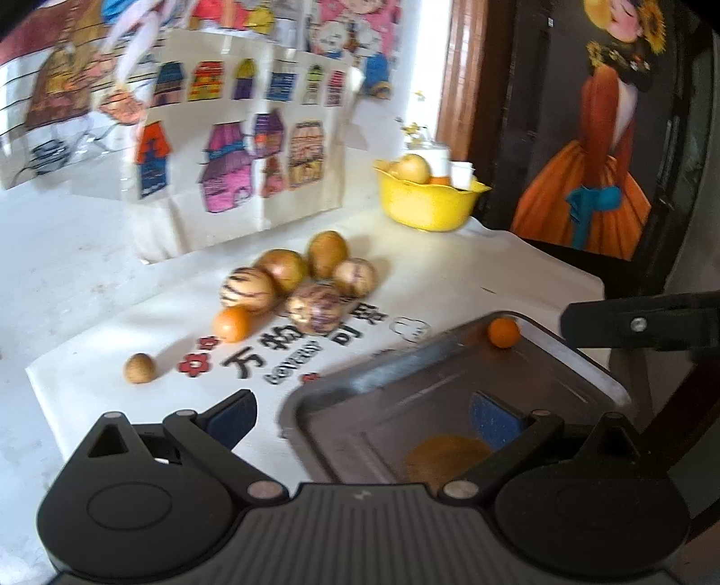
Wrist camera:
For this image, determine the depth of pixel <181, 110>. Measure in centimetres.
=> It's 26.8 centimetres away.
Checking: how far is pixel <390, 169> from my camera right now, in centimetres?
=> Looks like 58.2 centimetres.
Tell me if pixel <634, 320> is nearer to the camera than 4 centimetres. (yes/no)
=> no
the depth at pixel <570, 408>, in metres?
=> Roughly 0.267 metres from the viewpoint.
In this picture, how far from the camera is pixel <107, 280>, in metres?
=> Roughly 0.285 metres from the viewpoint.
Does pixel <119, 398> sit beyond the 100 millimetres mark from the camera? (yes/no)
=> yes
